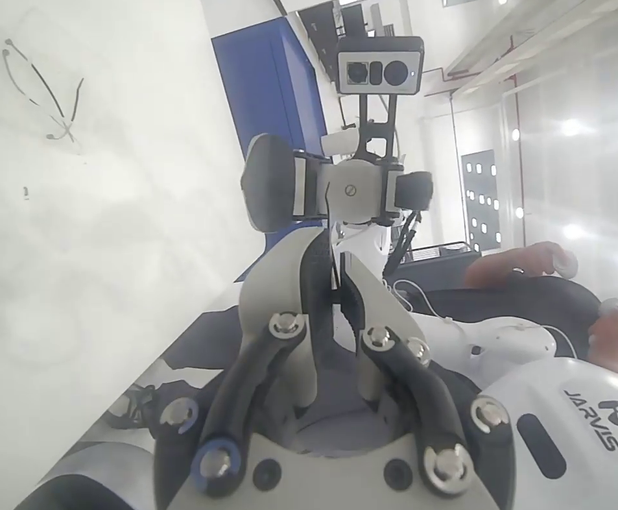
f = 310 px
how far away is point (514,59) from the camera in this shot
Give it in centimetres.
Approx. 503.1 centimetres
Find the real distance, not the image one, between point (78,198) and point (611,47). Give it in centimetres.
Approx. 617.2 centimetres
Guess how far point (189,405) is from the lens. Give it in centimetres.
Approx. 7.5 centimetres
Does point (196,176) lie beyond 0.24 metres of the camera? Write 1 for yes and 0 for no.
1
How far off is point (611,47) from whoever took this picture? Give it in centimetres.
Approx. 361.5 centimetres
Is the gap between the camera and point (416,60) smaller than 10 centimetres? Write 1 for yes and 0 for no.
0
